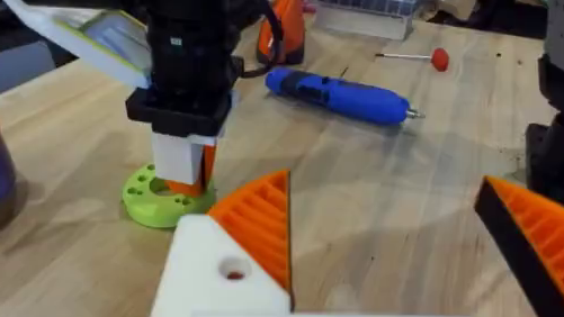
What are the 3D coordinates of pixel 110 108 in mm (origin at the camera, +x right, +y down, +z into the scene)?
(-235, -69, 569)

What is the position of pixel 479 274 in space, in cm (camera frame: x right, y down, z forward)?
(17.2, 10.1, 35.2)

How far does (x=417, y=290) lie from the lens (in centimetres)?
33.8

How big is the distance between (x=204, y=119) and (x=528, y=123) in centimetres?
48.6

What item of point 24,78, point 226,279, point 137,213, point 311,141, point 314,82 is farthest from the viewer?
point 24,78

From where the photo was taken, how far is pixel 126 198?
39.3cm

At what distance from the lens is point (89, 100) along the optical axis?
58.6 centimetres

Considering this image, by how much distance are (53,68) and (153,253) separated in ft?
4.25

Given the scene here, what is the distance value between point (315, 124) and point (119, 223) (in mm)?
276

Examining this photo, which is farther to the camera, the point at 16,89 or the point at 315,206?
the point at 16,89

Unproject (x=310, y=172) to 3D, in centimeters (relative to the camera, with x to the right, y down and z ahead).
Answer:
(3.2, 1.6, 46.4)

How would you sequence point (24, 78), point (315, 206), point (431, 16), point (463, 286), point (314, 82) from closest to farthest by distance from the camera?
1. point (463, 286)
2. point (315, 206)
3. point (314, 82)
4. point (431, 16)
5. point (24, 78)

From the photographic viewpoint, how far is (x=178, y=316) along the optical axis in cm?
11.5

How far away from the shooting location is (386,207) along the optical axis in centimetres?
42.0

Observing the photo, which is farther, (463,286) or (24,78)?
(24,78)

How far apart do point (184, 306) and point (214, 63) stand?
8.19 inches

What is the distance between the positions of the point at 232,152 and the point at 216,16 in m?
0.23

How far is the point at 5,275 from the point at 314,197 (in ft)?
0.94

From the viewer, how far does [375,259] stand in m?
0.36

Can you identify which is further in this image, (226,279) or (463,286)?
(463,286)

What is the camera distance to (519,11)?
131.0cm

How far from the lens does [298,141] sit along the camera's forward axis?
1.690 feet

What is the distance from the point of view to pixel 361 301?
327 mm
